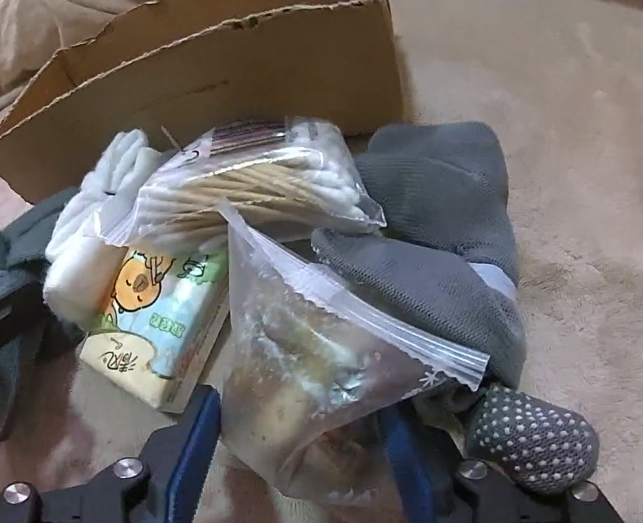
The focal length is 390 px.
How much distance lies between the spot at pixel (590, 345) and the spot at pixel (346, 263), point to point (millimeters)? Return JSON. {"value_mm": 94}
Less than 200 mm from the camera: is that where the spot at pixel (565, 344) is? Return JSON. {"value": true}
What's the camera depth reading for the spot at pixel (431, 170) (millimeters)? Return JSON. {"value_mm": 119}
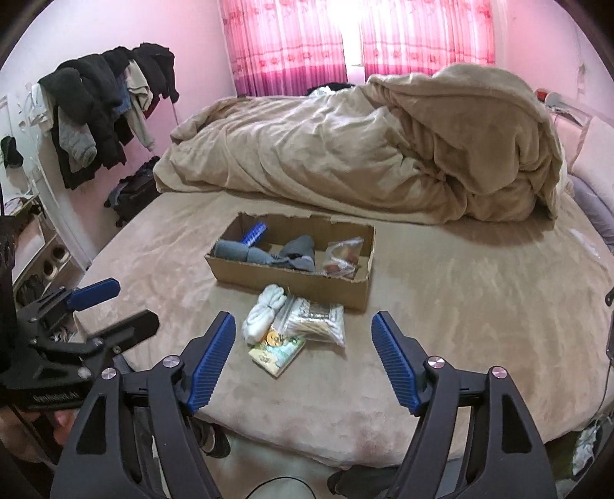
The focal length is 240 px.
How much distance lies between the spot at pixel (416, 210) and the spot at pixel (418, 205), point to point (millimeters)? Return JSON. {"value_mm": 13}
Less than 700 mm from the camera: is that where the spot at pixel (463, 255) is? Return JSON. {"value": true}
What's the camera depth reading for the spot at pixel (416, 210) (millimeters)? Return JSON. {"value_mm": 479}
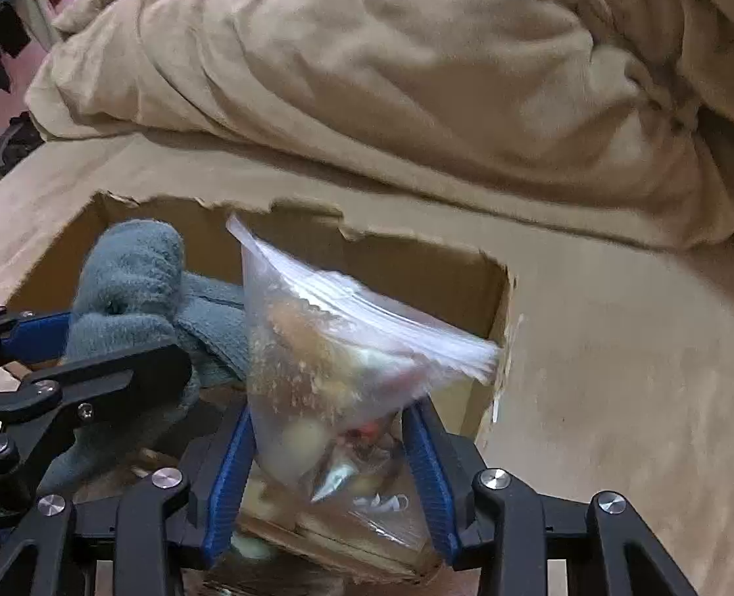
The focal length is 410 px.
How much distance lies between the spot at pixel (387, 220) and the spot at pixel (552, 583), point to point (millimeters)? Return JSON. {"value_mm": 247}
Less than 600 mm from the camera: is that where the spot at pixel (4, 288) is? Return JSON. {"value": true}
What's the camera depth reading for the spot at pixel (299, 172) (millimeters)? Return JSON. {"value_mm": 330}
